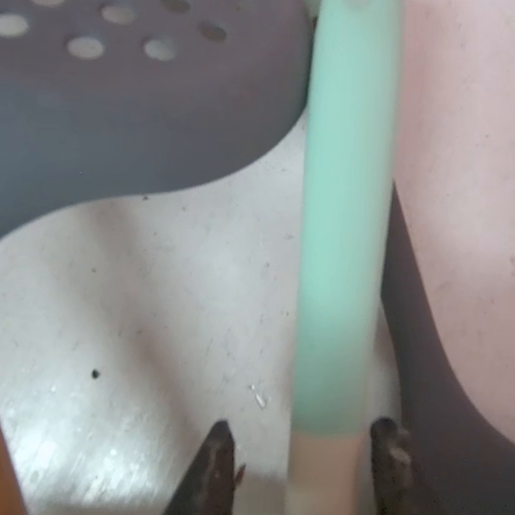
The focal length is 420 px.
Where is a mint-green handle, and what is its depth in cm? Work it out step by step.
Position in the image: (359, 32)
Edges: (304, 177), (391, 184)
Size in pixels = √((391 - 304)² + (184 - 177)²) = 87 px
Actual size ≈ 2.1 cm
Distance = focal length · actual size / size in pixels = 420 · 2.1 / 87 = 10.1 cm
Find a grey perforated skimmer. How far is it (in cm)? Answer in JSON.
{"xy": [63, 20], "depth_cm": 8.5}
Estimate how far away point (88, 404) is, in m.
0.13
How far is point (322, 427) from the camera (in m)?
0.09
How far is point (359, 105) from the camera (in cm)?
10.1
